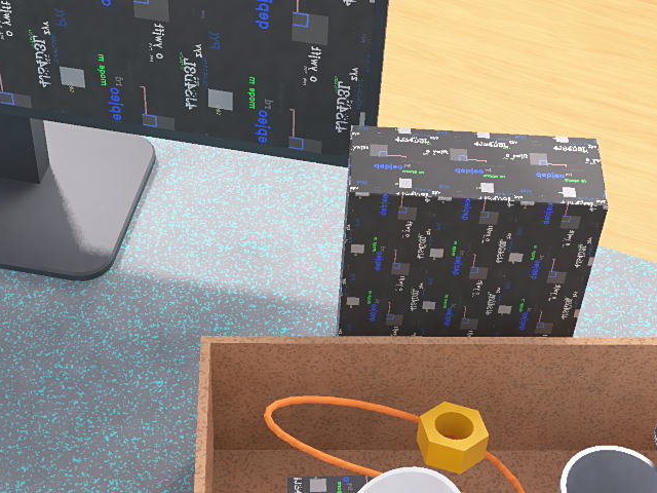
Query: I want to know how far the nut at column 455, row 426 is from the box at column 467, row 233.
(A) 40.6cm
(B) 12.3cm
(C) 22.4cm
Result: (B)
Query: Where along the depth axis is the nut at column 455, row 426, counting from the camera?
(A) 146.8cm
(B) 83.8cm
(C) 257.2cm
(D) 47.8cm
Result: (B)
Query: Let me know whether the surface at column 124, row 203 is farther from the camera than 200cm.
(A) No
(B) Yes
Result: (A)
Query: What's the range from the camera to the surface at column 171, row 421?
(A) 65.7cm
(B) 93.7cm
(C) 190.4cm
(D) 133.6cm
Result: (B)
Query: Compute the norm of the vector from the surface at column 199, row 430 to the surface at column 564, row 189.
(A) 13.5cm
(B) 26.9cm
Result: (B)
